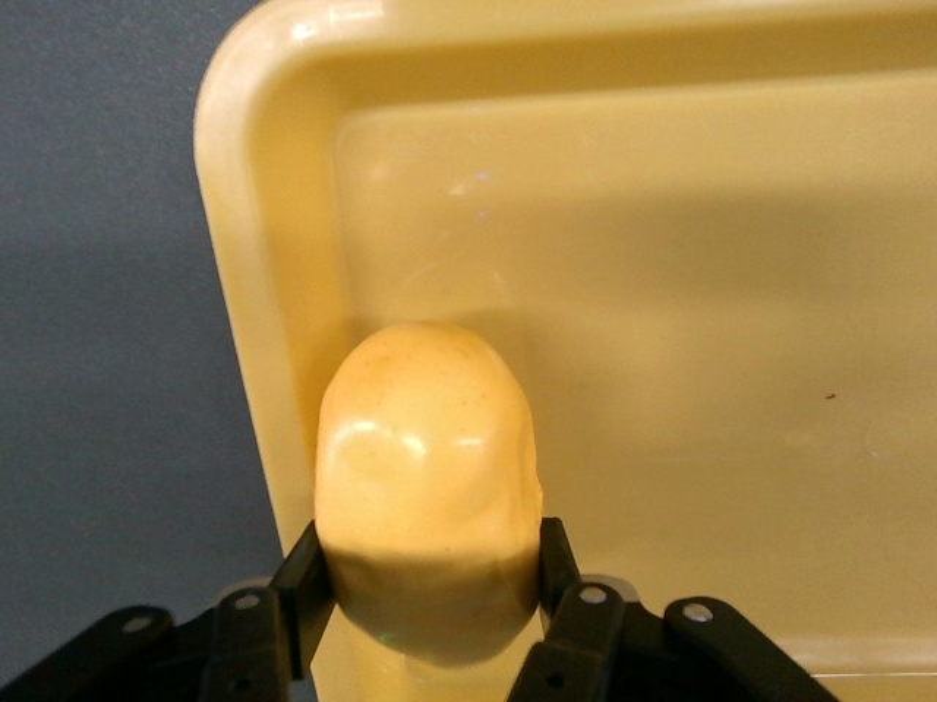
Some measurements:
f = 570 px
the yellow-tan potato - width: 5.9 cm.
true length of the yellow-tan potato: 8.8 cm.
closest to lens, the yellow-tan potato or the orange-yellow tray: The yellow-tan potato.
